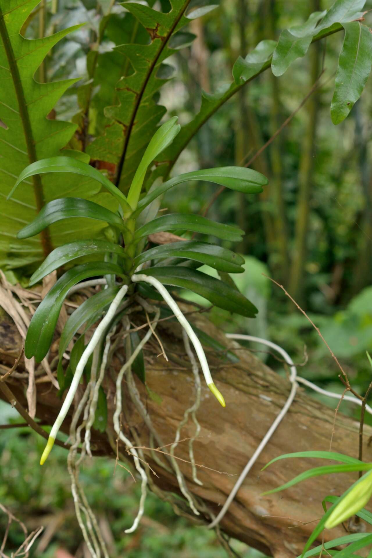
The distance from the aerial root at (119, 429) to the strap-shaped green leaf at (212, 175) is 7.2 in.
Between the thin brown stem at (268, 141) and the strap-shaped green leaf at (212, 175), the one that comes first in depth is the strap-shaped green leaf.
The depth of the aerial root at (119, 429) is 18.1 in.
